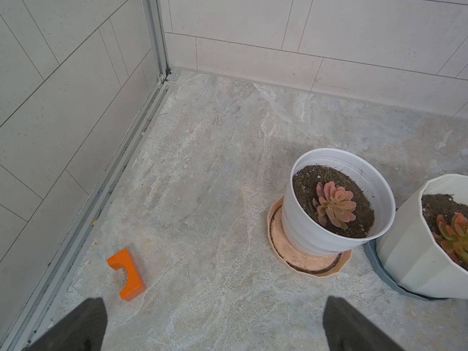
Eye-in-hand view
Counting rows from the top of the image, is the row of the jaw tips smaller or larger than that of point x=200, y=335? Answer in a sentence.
The row number is smaller for the jaw tips.
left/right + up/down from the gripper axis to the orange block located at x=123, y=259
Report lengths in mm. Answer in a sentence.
To center the orange block located at x=123, y=259 on the tool axis, the gripper moves 132 mm to the left and 170 mm down.
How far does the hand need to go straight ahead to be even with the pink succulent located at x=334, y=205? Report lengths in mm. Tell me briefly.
197 mm along the approach axis.
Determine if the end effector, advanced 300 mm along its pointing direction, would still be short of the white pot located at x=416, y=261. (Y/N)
N.
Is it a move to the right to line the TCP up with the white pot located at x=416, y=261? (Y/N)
Y.
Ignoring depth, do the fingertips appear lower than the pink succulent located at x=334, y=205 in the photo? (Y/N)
Y.
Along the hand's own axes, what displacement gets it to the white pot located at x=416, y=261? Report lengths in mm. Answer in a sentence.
The hand-frame displacement from the fingertips to the white pot located at x=416, y=261 is 250 mm to the right, 137 mm down and 151 mm forward.
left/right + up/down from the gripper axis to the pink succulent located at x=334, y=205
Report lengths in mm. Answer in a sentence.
It's 157 mm to the right and 91 mm down in the gripper's frame.
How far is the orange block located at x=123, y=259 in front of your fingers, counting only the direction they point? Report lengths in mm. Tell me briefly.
Roughly 186 mm.
